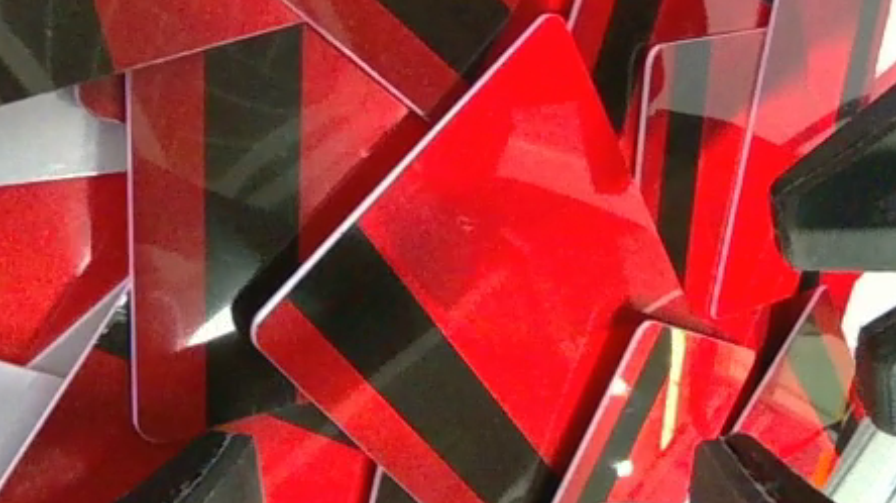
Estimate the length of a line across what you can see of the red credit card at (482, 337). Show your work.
Actual size ≈ 5.3 cm
Endpoints: (371, 454), (633, 182)
Size in the image = √((633 − 371)² + (454 − 182)²) = 378 px
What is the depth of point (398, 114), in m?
0.101
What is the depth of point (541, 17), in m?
0.109
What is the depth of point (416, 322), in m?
0.108
